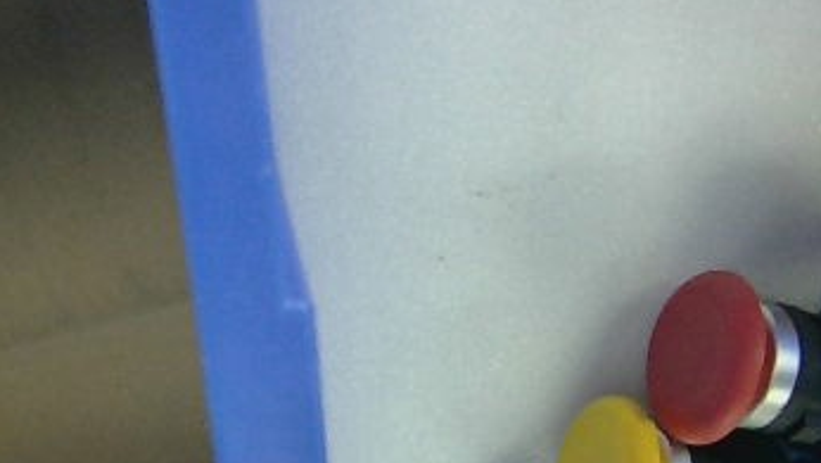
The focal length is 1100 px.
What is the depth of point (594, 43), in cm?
25.1
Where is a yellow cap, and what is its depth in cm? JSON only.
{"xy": [613, 461], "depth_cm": 26.8}
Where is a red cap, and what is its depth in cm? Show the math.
Position in the image: (713, 338)
Edges: (711, 271), (711, 440)
Apparent span = 440 - 271 = 169 px
True span ~ 4.1 cm
Depth = focal length * true span / apparent span = 1100 * 4.1 / 169 = 26.7 cm
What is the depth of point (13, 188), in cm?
25.8
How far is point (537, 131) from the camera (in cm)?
25.9
